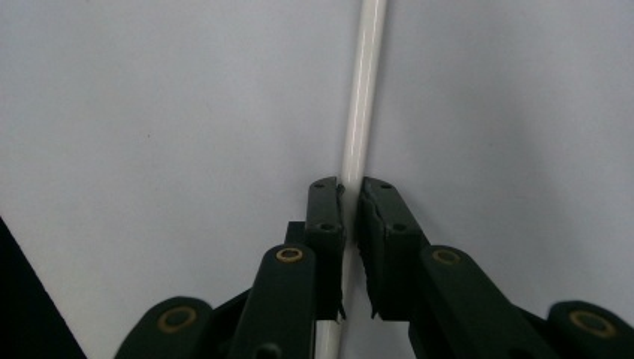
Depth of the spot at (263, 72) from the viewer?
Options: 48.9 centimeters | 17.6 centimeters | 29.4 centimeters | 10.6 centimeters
10.6 centimeters
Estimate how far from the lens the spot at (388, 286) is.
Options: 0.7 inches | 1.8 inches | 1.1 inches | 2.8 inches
2.8 inches
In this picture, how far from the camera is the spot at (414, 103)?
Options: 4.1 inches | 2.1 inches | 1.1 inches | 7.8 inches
4.1 inches
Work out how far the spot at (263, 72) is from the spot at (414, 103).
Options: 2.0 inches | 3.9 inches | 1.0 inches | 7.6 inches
2.0 inches
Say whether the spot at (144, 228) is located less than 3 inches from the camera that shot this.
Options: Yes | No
No
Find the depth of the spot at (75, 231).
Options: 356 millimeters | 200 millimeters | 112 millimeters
112 millimeters
